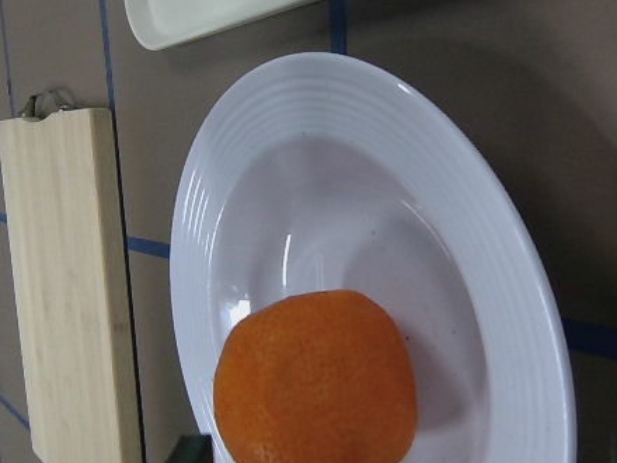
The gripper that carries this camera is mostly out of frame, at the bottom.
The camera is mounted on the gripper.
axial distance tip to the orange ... 5 cm
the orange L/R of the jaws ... left
